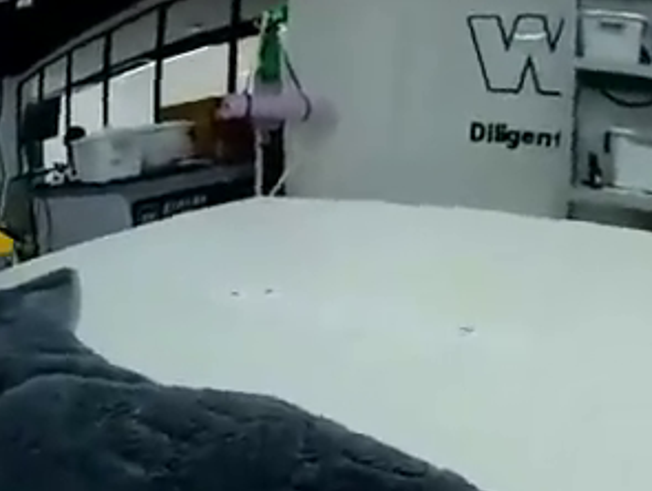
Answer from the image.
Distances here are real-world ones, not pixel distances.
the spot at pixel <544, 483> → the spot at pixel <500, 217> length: 704 mm.
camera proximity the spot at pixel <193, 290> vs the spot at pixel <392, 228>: The spot at pixel <193, 290>.
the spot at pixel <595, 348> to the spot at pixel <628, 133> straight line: 1831 mm.
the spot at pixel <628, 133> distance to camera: 1667 mm.
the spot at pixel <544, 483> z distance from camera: 178 mm.
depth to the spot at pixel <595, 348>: 303 mm.
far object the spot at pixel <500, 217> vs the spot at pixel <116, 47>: The spot at pixel <116, 47>.
